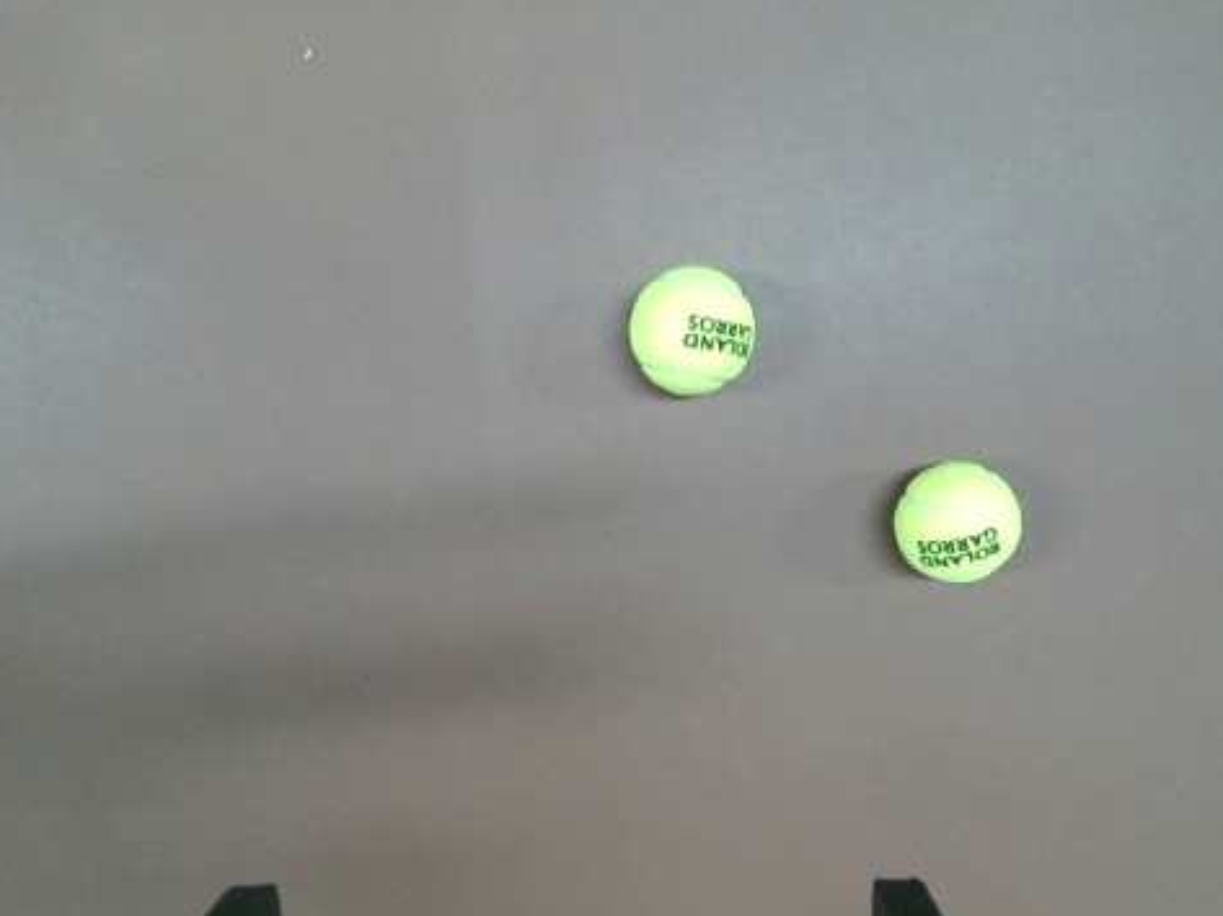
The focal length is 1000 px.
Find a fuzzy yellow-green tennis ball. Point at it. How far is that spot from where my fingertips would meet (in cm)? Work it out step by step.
Where the fingertips would meet: at (578, 899), depth ≈ 16.4 cm
Fuzzy yellow-green tennis ball: at (694, 316), depth ≈ 51.5 cm
Ahead = object depth − fingertip depth = 51.5 − 16.4 = 35.1 cm
Right of the fingertips ≈ 3.6 cm
Down from the fingertips ≈ -17.2 cm
Distance = √(ahead² + right² + down²) = √(35.1² + 3.6² + (-17.2)²) = 39.3 cm
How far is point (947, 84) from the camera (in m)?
0.551
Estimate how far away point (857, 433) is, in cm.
58.9
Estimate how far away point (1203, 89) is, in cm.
54.9
